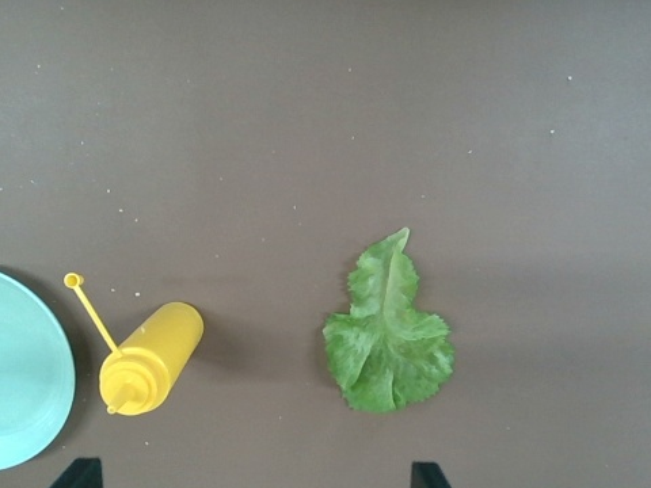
Prompt: Asked to hand over the left-hand one of the two as seen in the picture, which would you give, the green lettuce leaf or the yellow squeeze bottle @ (x=140, y=369)?
Response: The yellow squeeze bottle

Prompt: If this photo were mirrored by mistake, on which side of the yellow squeeze bottle @ (x=140, y=369) would the green lettuce leaf appear, left or right?
Response: Left

